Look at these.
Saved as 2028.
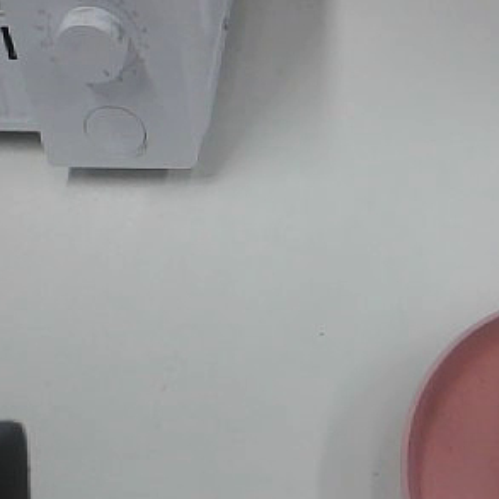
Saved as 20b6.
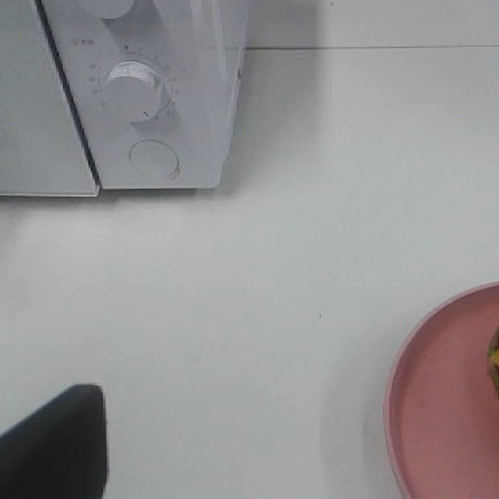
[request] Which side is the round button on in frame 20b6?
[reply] left
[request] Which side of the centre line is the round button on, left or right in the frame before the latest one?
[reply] left
